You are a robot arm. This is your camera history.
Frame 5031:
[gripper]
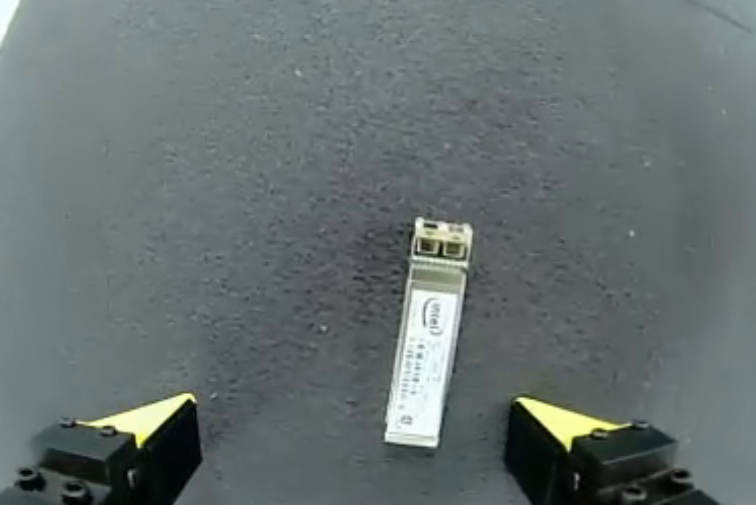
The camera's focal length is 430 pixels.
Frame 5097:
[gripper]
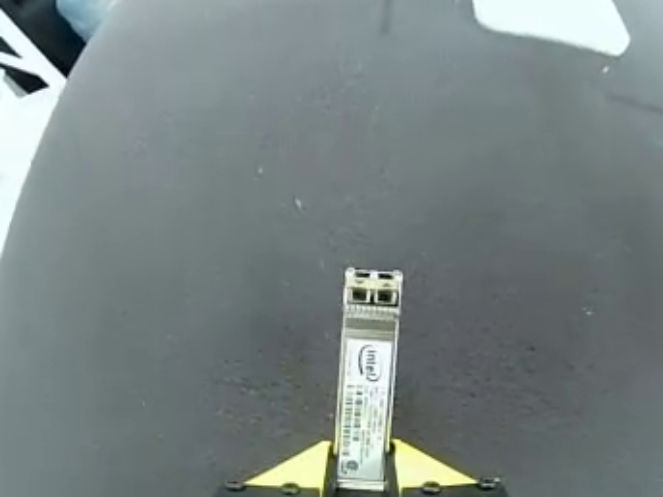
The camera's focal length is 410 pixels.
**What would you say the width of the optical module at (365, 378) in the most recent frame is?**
14 millimeters

